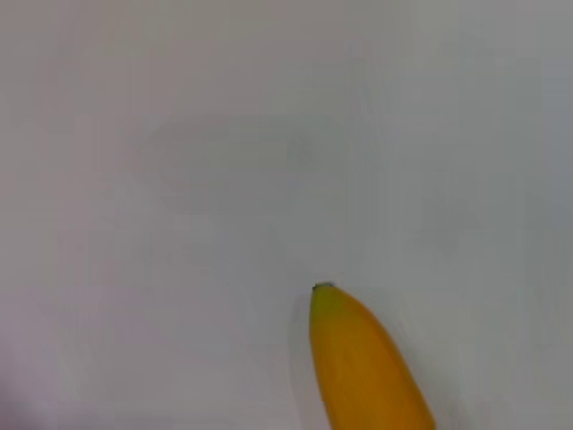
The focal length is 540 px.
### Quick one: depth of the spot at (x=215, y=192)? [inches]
11.2 inches

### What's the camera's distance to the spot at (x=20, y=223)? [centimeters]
28.3 centimeters

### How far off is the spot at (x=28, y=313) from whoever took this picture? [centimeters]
25.5 centimeters

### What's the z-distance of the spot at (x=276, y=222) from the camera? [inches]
10.7 inches

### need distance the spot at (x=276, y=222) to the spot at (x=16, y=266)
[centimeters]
12.9 centimeters

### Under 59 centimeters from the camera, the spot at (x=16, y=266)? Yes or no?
Yes

